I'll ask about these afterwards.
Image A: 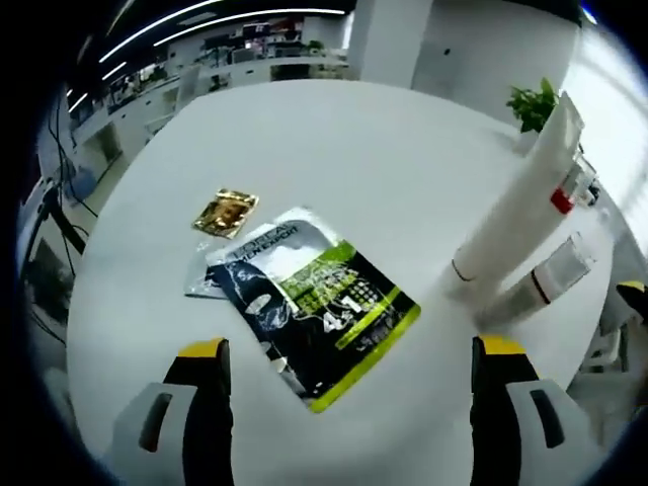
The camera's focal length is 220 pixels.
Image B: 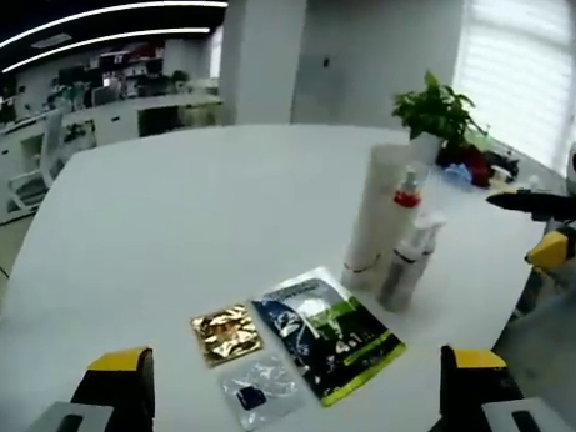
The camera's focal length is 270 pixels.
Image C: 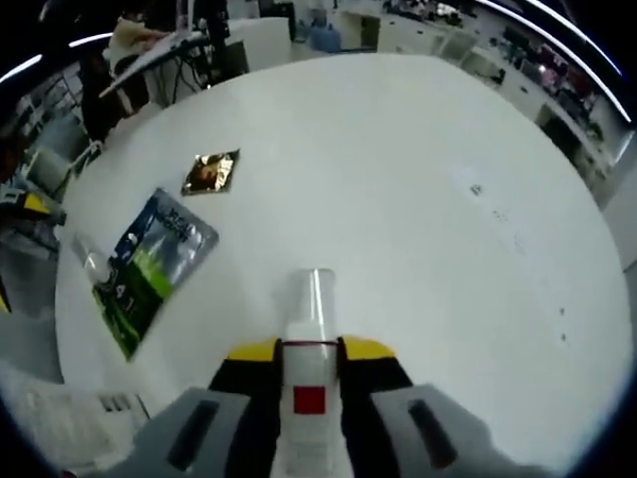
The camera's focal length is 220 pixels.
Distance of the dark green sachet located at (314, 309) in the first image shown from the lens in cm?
about 16.0 centimeters

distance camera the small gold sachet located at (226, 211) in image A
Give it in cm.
about 21.0 centimeters

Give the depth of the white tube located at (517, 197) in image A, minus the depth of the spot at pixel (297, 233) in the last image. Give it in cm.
-9.5 centimeters

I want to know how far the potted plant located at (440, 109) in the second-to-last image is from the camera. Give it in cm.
about 89.2 centimeters

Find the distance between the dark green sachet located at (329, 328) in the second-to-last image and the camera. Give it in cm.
about 26.8 centimeters

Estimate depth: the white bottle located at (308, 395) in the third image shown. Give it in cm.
about 8.7 centimeters

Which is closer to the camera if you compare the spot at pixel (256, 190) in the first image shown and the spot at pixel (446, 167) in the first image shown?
the spot at pixel (256, 190) in the first image shown

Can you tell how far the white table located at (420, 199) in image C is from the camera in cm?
about 20.2 centimeters

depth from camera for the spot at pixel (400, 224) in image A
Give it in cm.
about 22.8 centimeters

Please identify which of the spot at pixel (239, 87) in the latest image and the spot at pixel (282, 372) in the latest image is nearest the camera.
the spot at pixel (282, 372) in the latest image

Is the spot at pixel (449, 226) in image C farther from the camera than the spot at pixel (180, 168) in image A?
no

